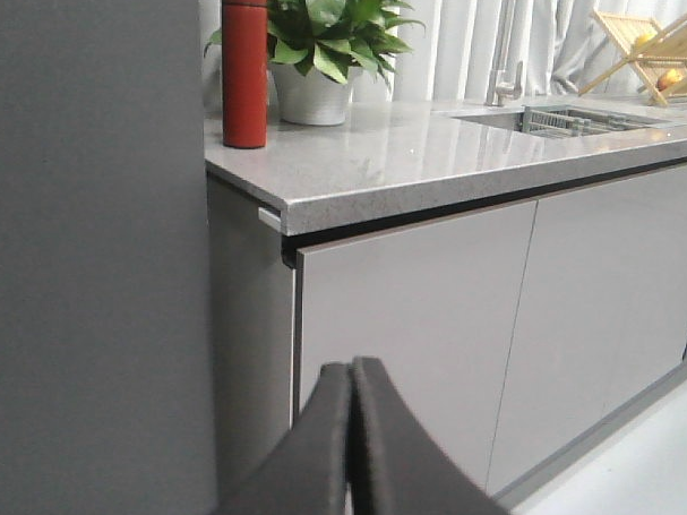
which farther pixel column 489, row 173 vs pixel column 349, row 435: Pixel column 489, row 173
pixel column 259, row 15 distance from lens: 78 cm
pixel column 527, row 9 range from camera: 156 cm
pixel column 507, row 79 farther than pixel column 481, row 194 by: 73 cm
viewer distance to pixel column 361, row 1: 97 cm
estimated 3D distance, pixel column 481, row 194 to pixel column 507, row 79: 87 cm
